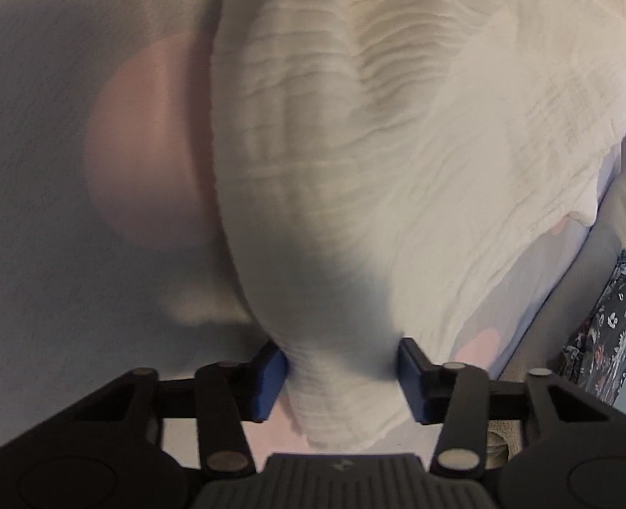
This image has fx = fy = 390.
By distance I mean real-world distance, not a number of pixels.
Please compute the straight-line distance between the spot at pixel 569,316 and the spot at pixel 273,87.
0.358m
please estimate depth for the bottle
I can't answer that: there isn't a bottle in the photo.
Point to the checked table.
I can't see the checked table here.
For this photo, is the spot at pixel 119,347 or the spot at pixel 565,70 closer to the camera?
the spot at pixel 119,347
